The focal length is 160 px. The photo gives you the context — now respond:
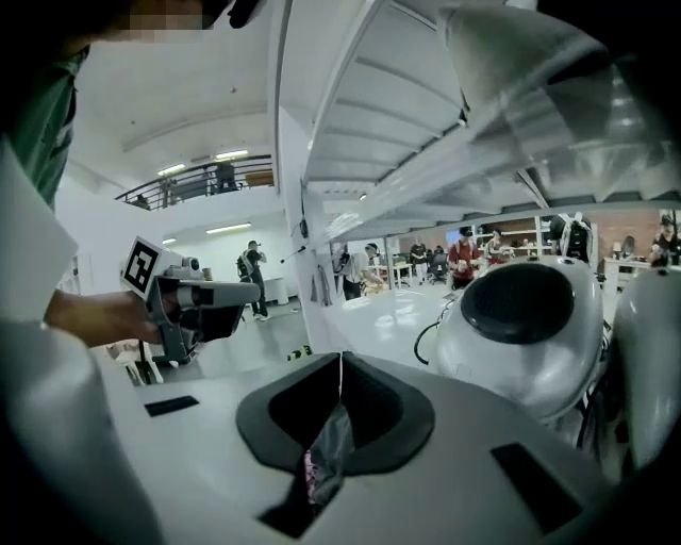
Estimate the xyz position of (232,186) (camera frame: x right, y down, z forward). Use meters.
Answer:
(-2.498, -1.993, 2.945)

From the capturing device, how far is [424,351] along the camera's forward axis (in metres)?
0.421

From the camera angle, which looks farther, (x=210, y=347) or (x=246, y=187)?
(x=246, y=187)

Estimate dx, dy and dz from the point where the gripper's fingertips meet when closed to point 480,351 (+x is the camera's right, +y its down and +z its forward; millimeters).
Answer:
(196, 53, 63)

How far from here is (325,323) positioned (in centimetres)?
108.0

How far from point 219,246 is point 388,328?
15.754 feet

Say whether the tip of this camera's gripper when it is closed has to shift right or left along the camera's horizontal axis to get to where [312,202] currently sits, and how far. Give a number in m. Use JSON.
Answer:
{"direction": "left", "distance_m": 0.188}

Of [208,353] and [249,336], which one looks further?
[249,336]

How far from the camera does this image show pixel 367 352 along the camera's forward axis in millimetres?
469

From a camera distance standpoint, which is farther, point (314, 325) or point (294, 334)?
point (294, 334)

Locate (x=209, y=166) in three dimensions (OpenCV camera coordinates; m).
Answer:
(-3.046, -2.466, 2.603)

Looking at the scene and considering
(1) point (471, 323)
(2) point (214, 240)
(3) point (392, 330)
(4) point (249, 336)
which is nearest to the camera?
(1) point (471, 323)

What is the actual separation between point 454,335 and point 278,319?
325.9cm

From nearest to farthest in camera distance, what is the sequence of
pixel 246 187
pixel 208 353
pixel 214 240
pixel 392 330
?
pixel 392 330 → pixel 208 353 → pixel 246 187 → pixel 214 240

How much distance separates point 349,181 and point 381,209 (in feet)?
3.086

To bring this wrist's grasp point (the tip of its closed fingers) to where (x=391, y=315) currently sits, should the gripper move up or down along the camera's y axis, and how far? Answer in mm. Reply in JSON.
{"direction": "down", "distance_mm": 142}

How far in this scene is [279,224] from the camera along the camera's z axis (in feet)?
14.001

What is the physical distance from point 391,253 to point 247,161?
4093 mm

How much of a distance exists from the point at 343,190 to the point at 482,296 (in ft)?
12.467

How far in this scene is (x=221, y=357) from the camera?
68.00 inches

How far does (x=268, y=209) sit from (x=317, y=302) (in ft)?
10.172

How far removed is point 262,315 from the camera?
337.5cm

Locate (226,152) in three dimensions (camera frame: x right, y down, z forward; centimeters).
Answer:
(-431.5, -451.3, 429.1)

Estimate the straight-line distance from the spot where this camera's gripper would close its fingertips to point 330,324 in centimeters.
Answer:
73.3

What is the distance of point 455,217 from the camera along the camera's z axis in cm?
56.6

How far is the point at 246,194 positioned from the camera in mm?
2953

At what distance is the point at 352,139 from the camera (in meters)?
0.583
